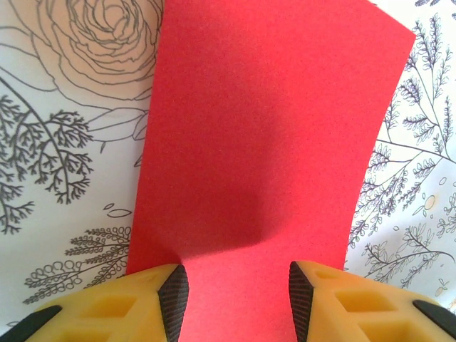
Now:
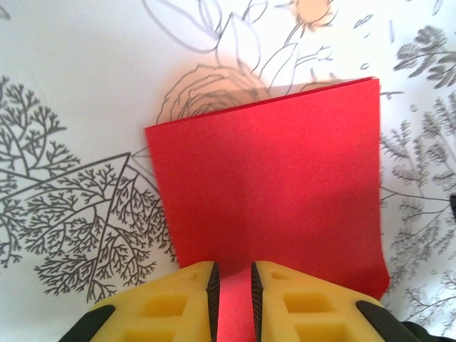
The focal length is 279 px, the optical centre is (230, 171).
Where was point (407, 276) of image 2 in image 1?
[368, 232]
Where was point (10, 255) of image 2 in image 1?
out of view
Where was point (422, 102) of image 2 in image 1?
[399, 21]
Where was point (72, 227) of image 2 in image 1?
out of view
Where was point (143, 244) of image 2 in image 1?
[10, 176]
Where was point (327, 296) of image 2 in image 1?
on the gripper
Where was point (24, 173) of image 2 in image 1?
out of view
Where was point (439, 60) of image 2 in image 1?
out of view
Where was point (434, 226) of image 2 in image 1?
[401, 177]
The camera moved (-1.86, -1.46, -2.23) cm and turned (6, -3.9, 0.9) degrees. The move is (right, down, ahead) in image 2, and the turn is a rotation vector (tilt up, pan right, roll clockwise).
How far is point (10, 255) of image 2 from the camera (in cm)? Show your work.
In image 1: out of view, so can't triangulate
Depth by eye ≈ 7.5 cm
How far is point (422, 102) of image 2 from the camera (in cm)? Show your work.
In image 1: (399, 21)
Lens distortion: small
Corrected for the turn = (399, 21) rotated by (-6, 3.9, -0.9) degrees = (414, 49)
Shift in y = 49 − 102 = -53 px
Pixels from centre = 49 − 171 = -122 px
Depth = (focal length × move down − pixels from centre × move ahead) / shift = (279 × (-1.46) − (-122) × (-2.23)) / (-53) = (-407.34 − 272.06) / (-53) = -679.4 / (-53) = 12.8 cm
